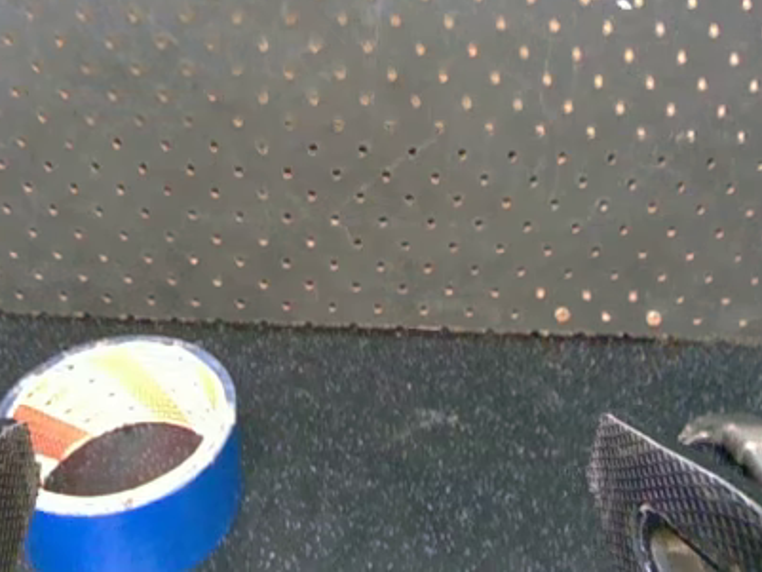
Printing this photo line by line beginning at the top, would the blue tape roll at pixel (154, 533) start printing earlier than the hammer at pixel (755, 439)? no
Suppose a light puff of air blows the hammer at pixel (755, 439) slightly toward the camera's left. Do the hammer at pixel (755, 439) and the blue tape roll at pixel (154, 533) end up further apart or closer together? closer together
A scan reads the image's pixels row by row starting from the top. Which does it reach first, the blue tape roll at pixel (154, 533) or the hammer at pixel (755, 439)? the hammer
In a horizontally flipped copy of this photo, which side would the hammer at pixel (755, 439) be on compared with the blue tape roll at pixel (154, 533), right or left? left
